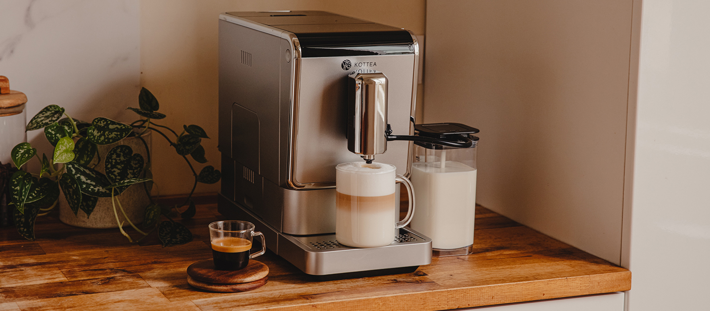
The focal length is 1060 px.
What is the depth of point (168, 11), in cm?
165.2
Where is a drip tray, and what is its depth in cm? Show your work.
Pixel: (353, 257)
Edges: (280, 255), (430, 255)
Size in pixels = 430 − 280 = 150 px
True size ≈ 18.4 cm
Distance from the camera = focal length × true size ÷ size in pixels = 1060 × 18.4 ÷ 150 = 130.0 cm
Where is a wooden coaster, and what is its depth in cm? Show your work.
Pixel: (226, 275)
Edges: (187, 272), (268, 273)
Size in pixels = √((268 − 187)² + (273 − 272)²) = 81 px
True size ≈ 9.6 cm
Distance from the camera = focal length × true size ÷ size in pixels = 1060 × 9.6 ÷ 81 = 125.6 cm
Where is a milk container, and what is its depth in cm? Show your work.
Pixel: (445, 189)
Edges: (442, 124), (448, 255)
Size in pixels = √((448 − 442)² + (255 − 124)²) = 131 px
True size ≈ 17.4 cm
Distance from the camera = focal length × true size ÷ size in pixels = 1060 × 17.4 ÷ 131 = 140.8 cm
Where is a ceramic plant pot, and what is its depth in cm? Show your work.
Pixel: (104, 204)
Edges: (86, 227), (150, 132)
Size in pixels = √((150 − 86)² + (227 − 132)²) = 115 px
True size ≈ 16.4 cm
Distance from the camera = focal length × true size ÷ size in pixels = 1060 × 16.4 ÷ 115 = 151.2 cm
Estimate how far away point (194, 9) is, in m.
1.667
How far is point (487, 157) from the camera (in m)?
1.642
